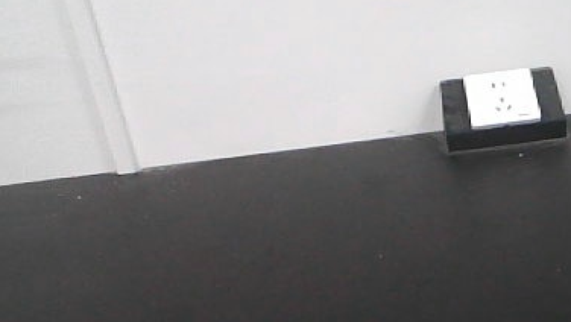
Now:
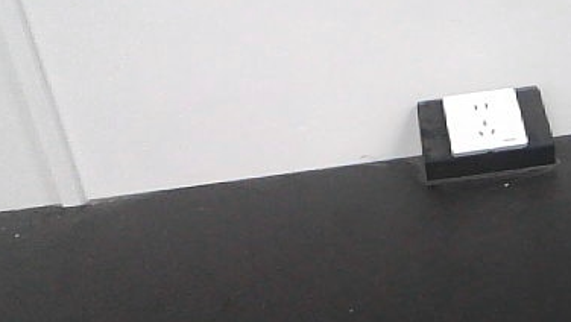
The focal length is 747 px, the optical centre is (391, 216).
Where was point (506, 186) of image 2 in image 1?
[521, 156]
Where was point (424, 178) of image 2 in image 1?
[446, 149]
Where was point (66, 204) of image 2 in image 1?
[121, 171]
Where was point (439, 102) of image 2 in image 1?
[460, 81]
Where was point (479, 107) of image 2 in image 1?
[496, 85]
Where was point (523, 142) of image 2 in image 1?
[536, 117]
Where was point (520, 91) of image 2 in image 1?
[534, 72]
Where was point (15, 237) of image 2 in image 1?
[78, 200]
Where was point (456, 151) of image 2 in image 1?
[475, 125]
